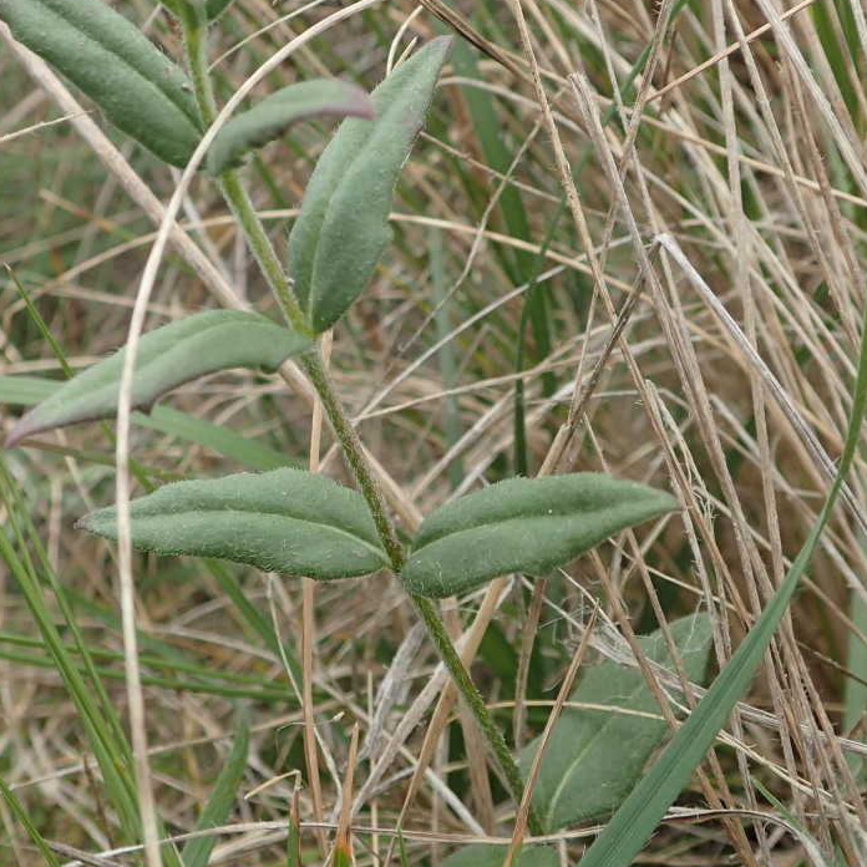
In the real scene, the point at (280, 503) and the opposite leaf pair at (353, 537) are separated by 1.2 centimetres, point to point.
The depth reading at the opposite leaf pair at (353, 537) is 32.5 centimetres.
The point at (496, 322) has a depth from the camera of 47.2 centimetres.
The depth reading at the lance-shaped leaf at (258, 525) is 31.7 centimetres.
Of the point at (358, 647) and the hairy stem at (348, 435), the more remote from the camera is the point at (358, 647).
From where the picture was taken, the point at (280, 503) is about 32.1 centimetres away.
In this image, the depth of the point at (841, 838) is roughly 33.8 centimetres.
